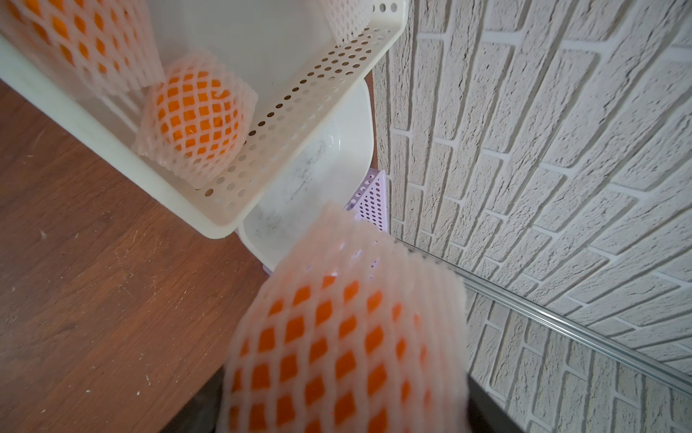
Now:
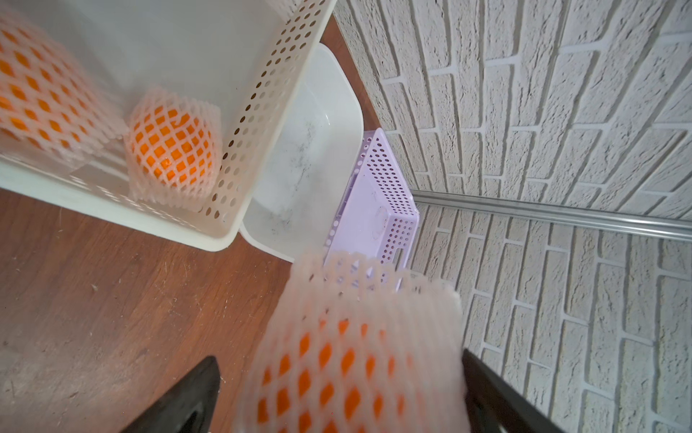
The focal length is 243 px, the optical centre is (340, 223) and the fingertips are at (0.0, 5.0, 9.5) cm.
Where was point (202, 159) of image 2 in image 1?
[227, 139]
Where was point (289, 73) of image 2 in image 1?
[331, 91]
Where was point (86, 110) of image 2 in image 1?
[137, 44]
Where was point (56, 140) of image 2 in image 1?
[93, 62]
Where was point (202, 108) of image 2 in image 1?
[245, 90]
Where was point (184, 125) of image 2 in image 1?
[223, 100]
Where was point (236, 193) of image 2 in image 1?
[247, 185]
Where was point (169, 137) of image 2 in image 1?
[205, 105]
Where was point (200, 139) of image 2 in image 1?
[232, 118]
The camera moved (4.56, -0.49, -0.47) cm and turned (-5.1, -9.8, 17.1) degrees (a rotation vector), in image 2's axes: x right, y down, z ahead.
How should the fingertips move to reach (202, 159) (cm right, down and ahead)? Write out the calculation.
In image 1: (227, 139)
Lens distortion: small
Without the rotation = (227, 139) rotated by (5.1, 9.8, -17.1) degrees = (250, 151)
Parallax in x = 250 - 202 = 48 px
Pixels from centre = 250 - 340 = -90 px
Depth = (focal length × move right - pixels from centre × move ahead) / parallax = (243 × 4.56 - (-90) × (-0.47)) / 48 = (1108.08 - 42.3) / 48 = 1065.78 / 48 = 22.2 cm
Right of the camera ≈ -12.6 cm
Down from the camera ≈ -5.5 cm
From the fingertips = (right, down, depth) - fingertips = (-12.6, -5.5, 22.2) - (0.0, 5.0, 9.5) = (-12.6, -10.5, 12.7) cm
Would closing now pinch that exact spot? no
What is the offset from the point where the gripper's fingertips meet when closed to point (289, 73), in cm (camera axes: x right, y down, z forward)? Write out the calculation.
In image 1: (331, 91)
Lens distortion: small, but non-square pixels can throw off triangulation
Depth by eye ≈ 25.5 cm
Right of the camera ≈ -5.4 cm
Down from the camera ≈ -14.8 cm
From the fingertips = (right, down, depth) - fingertips = (-5.4, -14.8, 25.5) - (0.0, 5.0, 9.5) = (-5.4, -19.8, 16.0) cm
Would closing now pinch that exact spot? no
